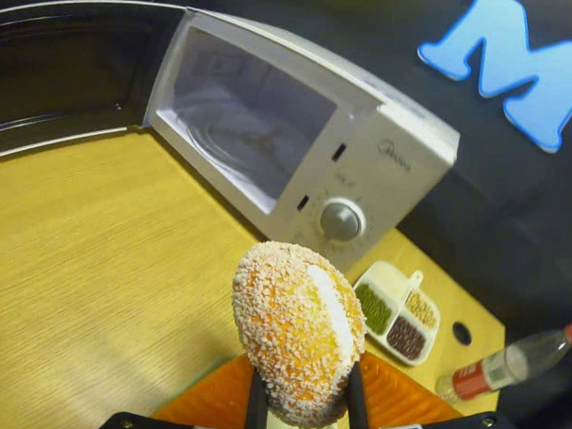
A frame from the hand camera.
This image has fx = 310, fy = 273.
**Is the surface at (59, 256) farther from the camera than the surface at (335, 416)? (Y/N)**
Y

